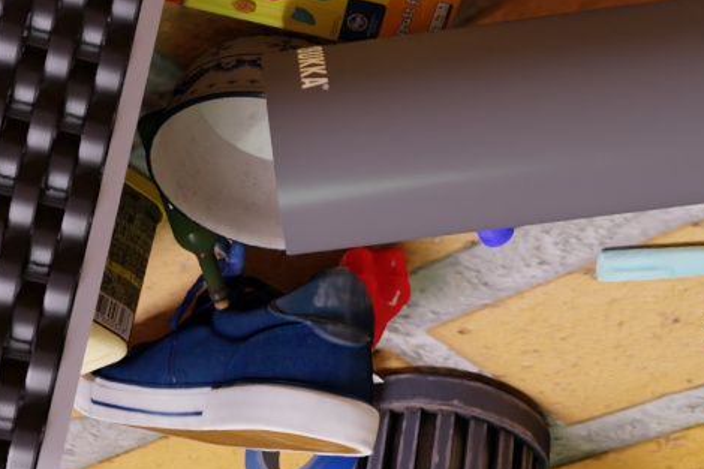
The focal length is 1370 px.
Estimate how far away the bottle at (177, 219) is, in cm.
69.9
